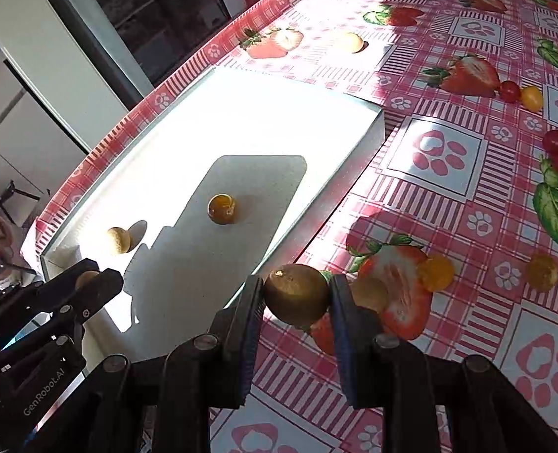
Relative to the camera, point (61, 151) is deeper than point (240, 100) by 81.4 centimeters.
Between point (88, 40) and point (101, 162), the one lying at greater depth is point (88, 40).
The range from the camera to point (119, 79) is 113.3 centimeters.
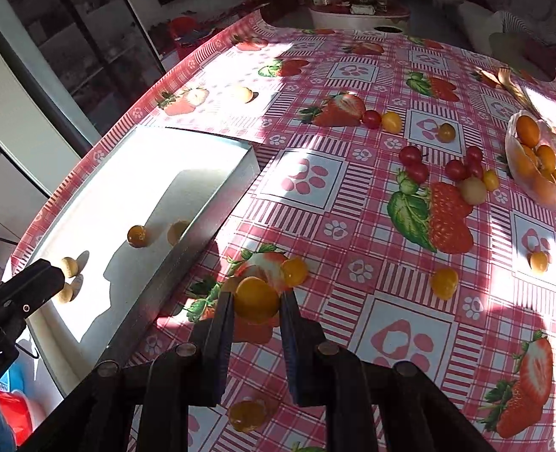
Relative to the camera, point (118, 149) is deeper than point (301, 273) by 11.9 centimeters.
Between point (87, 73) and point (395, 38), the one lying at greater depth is point (87, 73).
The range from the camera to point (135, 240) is 22.0 centimeters.
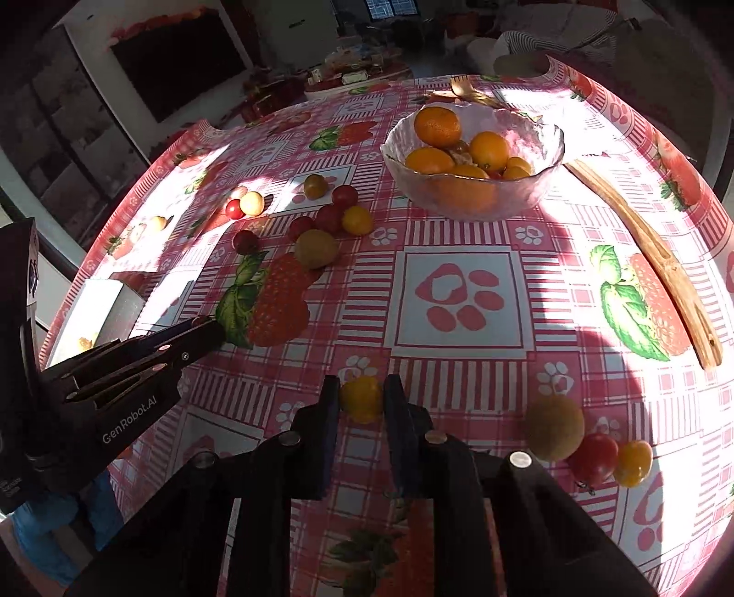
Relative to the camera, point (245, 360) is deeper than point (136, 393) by 7.2 centimeters.
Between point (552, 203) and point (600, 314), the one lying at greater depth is point (552, 203).
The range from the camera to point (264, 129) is 42.4 centimeters.
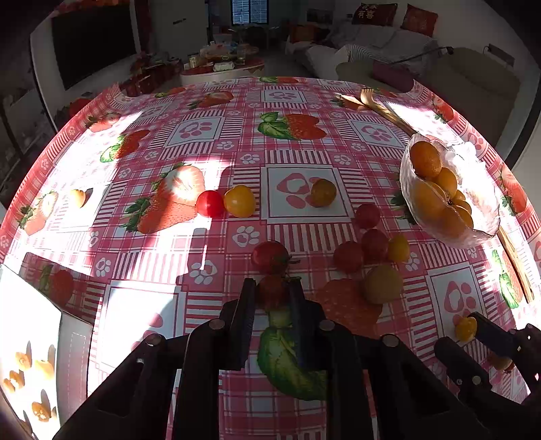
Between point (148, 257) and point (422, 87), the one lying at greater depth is point (422, 87).
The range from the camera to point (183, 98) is 32.2 centimeters.
